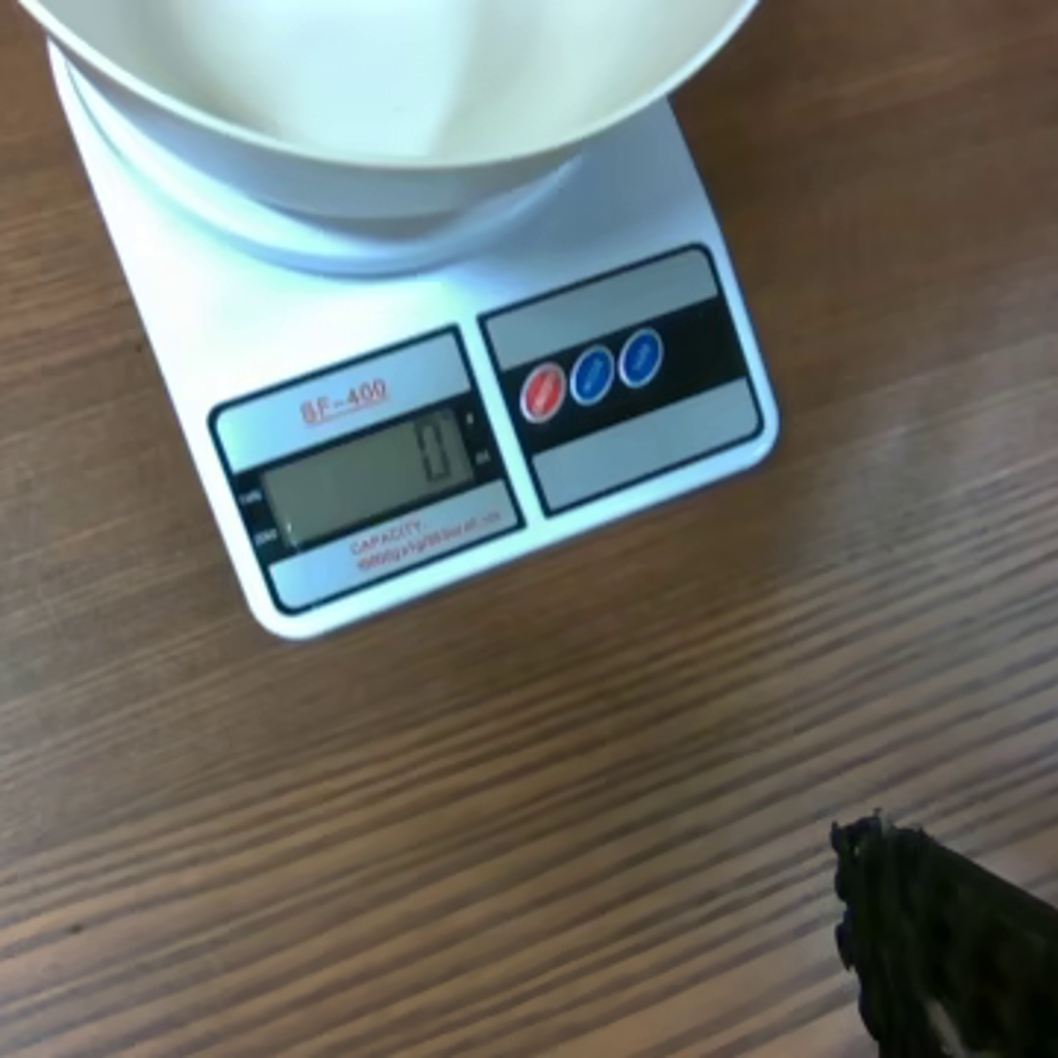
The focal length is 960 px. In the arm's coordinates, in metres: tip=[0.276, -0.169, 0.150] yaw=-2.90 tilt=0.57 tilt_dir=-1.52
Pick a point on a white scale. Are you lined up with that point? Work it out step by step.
White scale: at (465, 383)
Where the gripper would land: (340, 718)
Gap right in the image ~ 0.030 m
Gap up in the image ~ 0.086 m
Image right, in the arm's axes = (cos(yaw), sin(yaw)) = (cos(-2.90), sin(-2.90)) = (-0.971, -0.239)
Image up, in the arm's axes = (-sin(yaw), cos(yaw)) = (0.239, -0.971)
Move = gap right * image right + gap up * image up = 0.030 * (-0.971, -0.239) + 0.086 * (0.239, -0.971) = (-0.009, -0.091) m
Goal = tip + move = (0.276, -0.169) + (-0.009, -0.091) = (0.267, -0.260) m
Distance to move = sqrt((-0.009)**2 + (-0.091)**2) = 0.091 m
Lined up (within 0.02 m)? 0.091 >= 0.02, so no
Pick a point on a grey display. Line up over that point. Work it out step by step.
Grey display: at (342, 486)
Where the gripper would land: (340, 718)
Gap right in the image ~ -0.001 m
Gap up in the image ~ 0.060 m
Image right, in the arm's axes = (cos(yaw), sin(yaw)) = (cos(-2.90), sin(-2.90)) = (-0.971, -0.239)
Image up, in the arm's axes = (-sin(yaw), cos(yaw)) = (0.239, -0.971)
Move = gap right * image right + gap up * image up = -0.001 * (-0.971, -0.239) + 0.060 * (0.239, -0.971) = (0.015, -0.058) m
Goal = tip + move = (0.276, -0.169) + (0.015, -0.058) = (0.291, -0.227) m
Distance to move = sqrt(0.015**2 + (-0.058)**2) = 0.060 m
Lined up to begin with (within 0.02 m)? 0.060 >= 0.02, so no
